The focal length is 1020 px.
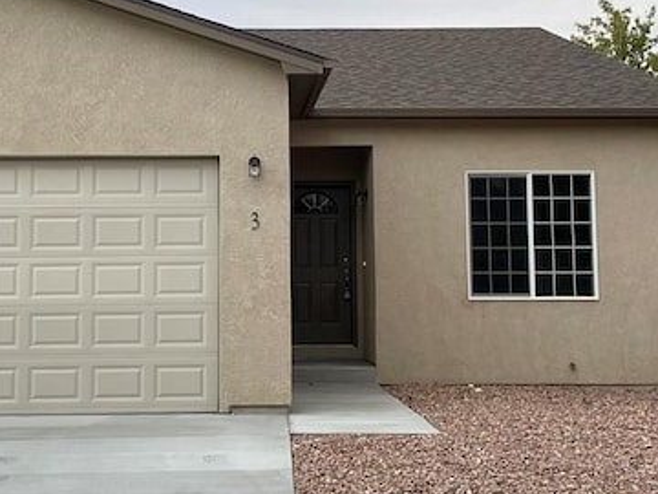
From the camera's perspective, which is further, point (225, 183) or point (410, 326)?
point (410, 326)

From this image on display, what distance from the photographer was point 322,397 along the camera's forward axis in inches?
409

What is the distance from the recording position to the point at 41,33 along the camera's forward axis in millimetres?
9113

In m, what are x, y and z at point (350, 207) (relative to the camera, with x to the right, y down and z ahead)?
(0.27, -0.52, 13.37)

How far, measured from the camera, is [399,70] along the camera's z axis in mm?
13644

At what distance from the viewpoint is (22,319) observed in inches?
363

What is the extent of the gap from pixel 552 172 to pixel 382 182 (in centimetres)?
199

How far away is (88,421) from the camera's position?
8.85 m

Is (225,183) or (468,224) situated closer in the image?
(225,183)

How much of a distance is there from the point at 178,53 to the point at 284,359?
296 centimetres

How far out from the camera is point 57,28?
9130 millimetres

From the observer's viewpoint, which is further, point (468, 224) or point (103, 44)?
point (468, 224)

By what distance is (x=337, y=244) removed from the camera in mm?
13422

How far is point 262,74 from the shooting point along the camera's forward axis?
30.7ft

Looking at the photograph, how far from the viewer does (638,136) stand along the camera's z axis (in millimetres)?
12270

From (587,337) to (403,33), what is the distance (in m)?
6.08

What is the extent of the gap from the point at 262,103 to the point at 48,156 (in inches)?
80.2

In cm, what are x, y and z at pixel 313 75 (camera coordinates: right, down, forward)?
(-14, -160, 949)

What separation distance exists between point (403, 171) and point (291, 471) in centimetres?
570

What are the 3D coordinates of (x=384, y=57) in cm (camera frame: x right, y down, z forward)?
(79, -268, 1438)

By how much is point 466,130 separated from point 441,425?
4304 mm
